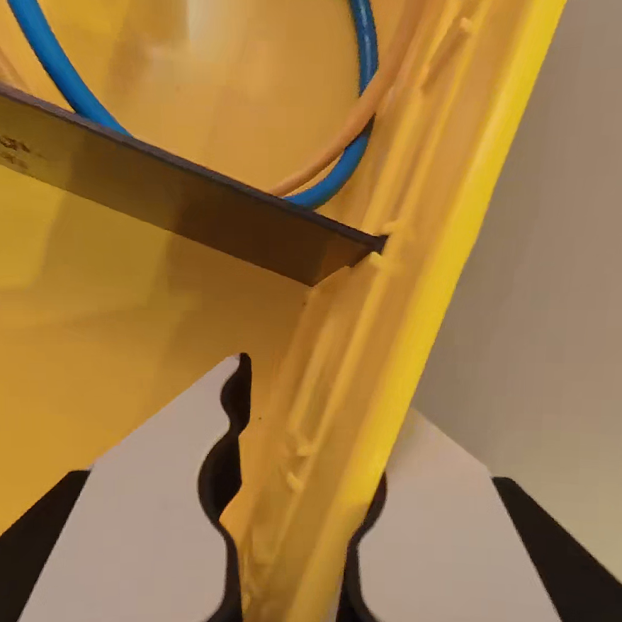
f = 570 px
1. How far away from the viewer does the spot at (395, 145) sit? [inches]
Estimated at 5.6 inches.
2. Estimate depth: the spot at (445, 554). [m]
Its depth is about 0.075 meters.
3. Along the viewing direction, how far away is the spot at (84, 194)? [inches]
The camera is 7.0 inches from the spot at (84, 194).
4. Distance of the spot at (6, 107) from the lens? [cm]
The camera is 12.1 centimeters from the spot at (6, 107).
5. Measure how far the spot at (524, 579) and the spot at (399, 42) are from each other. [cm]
approx 14.7 centimeters
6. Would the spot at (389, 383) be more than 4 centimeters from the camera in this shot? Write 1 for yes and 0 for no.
1
